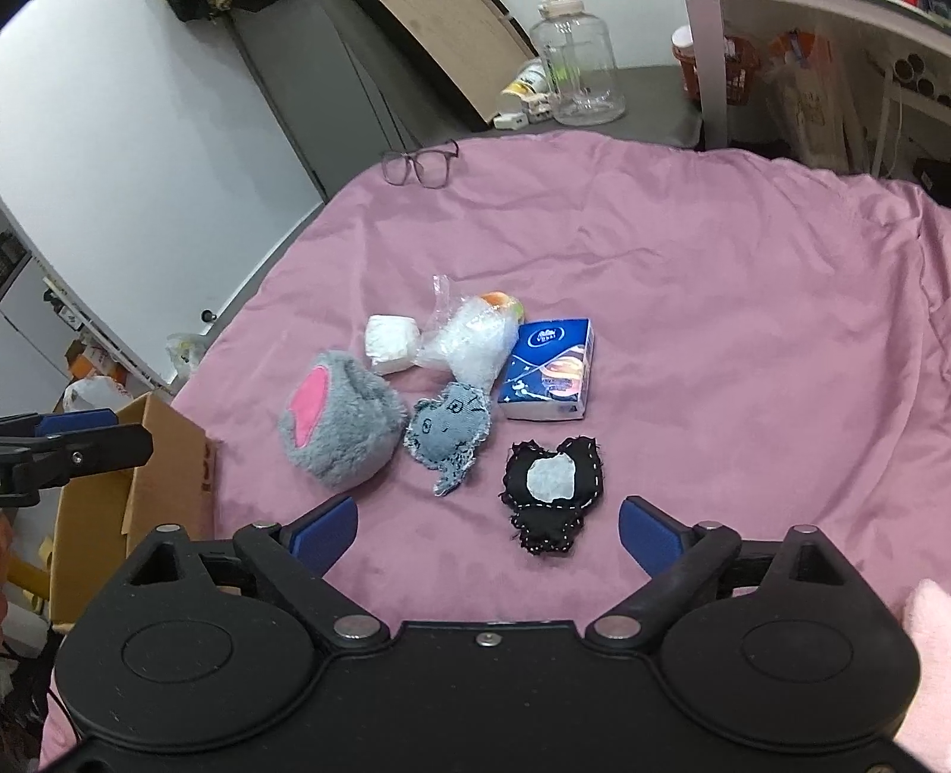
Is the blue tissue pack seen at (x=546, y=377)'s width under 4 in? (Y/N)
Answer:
Y
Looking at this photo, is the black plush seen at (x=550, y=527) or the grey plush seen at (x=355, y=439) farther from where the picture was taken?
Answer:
the grey plush
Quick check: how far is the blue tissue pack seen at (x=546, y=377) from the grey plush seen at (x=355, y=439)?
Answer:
about 4.9 in
